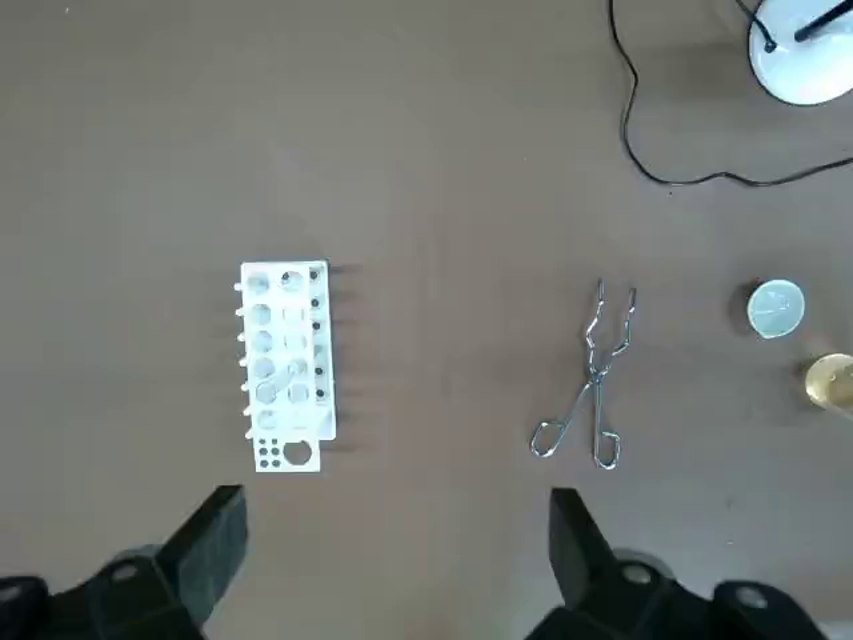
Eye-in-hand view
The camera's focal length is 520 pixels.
- How long does the test tube rack at [284, 366] measure from end to end (centimeters)? Round it. Tell me briefly.
- 22 cm.
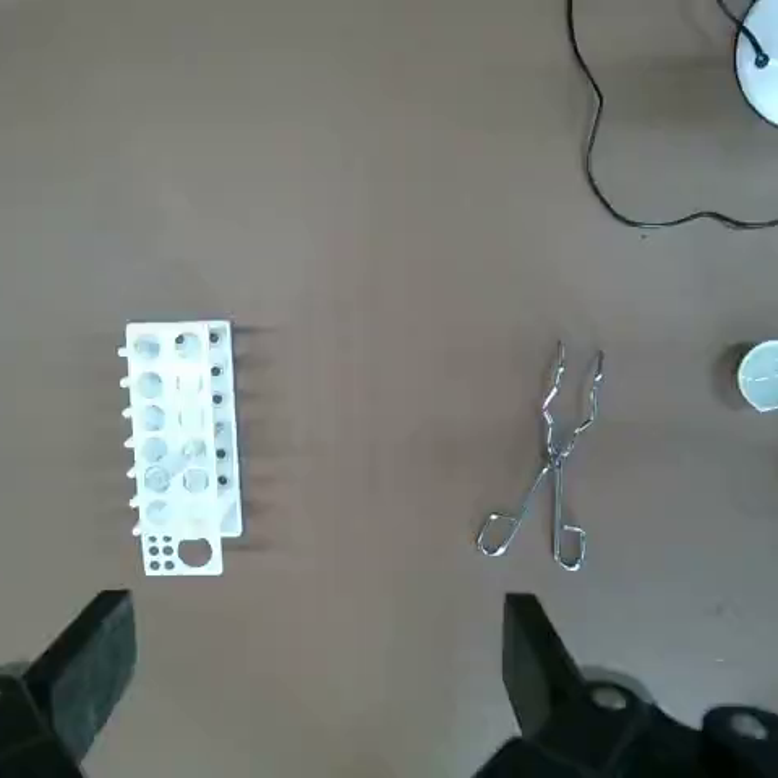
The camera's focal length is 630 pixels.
- How long does the test-tube rack at [179, 449] measure from end to end (centimeters)? Round it. Tell me briefly.
- 22 cm.
